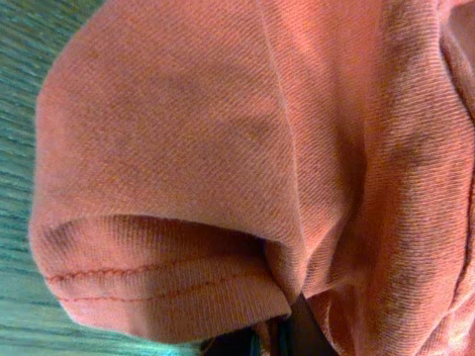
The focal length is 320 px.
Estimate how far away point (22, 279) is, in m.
0.078
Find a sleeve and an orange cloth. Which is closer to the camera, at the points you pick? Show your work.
Sleeve: pixel (165, 167), depth ~ 6.9 cm
Orange cloth: pixel (322, 148), depth ~ 9.0 cm
Comparison: 6.9 < 9.0
Closer: sleeve
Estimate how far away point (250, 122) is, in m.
0.073
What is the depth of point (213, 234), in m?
0.078
